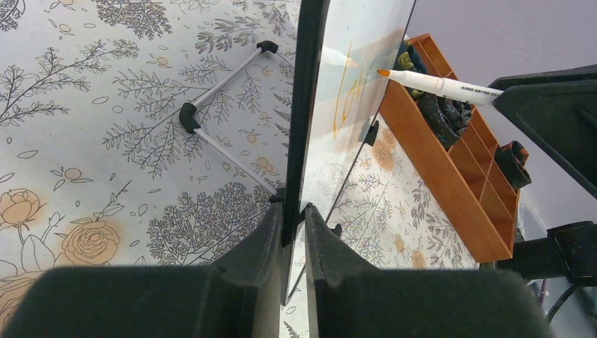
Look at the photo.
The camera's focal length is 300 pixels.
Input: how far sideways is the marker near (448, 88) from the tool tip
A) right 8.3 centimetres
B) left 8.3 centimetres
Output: A) right 8.3 centimetres
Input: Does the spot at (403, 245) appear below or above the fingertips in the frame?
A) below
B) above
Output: A) below
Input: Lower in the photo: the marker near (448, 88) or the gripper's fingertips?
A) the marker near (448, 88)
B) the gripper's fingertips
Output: B) the gripper's fingertips
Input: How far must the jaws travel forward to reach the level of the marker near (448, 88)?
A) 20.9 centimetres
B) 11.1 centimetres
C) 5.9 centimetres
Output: C) 5.9 centimetres
